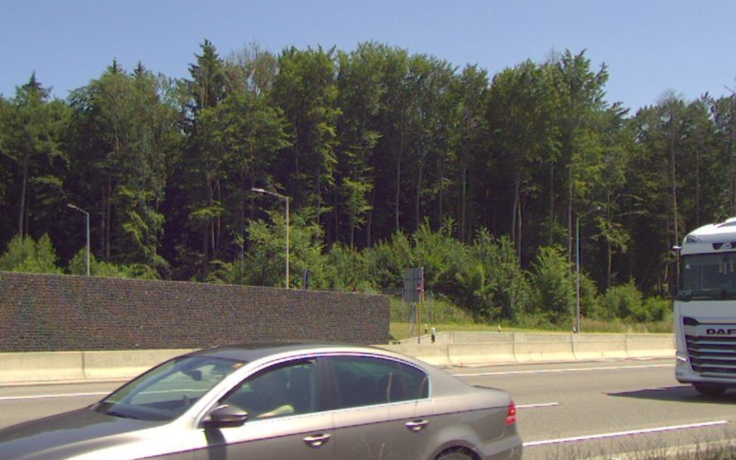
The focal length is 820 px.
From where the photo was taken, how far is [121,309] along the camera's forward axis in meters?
27.9

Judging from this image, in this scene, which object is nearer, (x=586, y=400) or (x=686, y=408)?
(x=586, y=400)

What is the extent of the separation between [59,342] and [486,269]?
46.7 meters

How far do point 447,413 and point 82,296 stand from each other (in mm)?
22852

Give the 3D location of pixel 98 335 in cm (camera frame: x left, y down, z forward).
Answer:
(935, 350, 2712)

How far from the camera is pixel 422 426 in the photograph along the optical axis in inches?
246

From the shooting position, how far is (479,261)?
228 ft

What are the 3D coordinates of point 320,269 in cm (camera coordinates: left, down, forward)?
(409, 317, 6799)

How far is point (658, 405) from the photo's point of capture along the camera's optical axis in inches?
606

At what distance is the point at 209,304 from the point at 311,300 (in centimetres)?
565

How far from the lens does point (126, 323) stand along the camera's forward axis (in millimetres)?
27961

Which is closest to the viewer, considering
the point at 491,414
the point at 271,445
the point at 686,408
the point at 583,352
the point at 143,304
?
the point at 271,445

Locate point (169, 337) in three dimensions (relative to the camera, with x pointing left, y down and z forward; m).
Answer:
(7.36, 3.83, 29.34)

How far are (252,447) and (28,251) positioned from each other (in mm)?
74696

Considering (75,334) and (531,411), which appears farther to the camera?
(75,334)

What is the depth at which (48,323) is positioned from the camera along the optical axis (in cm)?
2570

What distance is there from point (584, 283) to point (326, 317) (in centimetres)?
4203

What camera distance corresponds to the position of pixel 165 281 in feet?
96.7

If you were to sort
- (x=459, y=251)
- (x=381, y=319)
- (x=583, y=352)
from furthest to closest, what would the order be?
(x=459, y=251) → (x=381, y=319) → (x=583, y=352)

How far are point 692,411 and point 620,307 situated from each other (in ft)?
211

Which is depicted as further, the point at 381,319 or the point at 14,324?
the point at 381,319

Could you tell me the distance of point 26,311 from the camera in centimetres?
2523

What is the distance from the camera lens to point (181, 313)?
3003cm
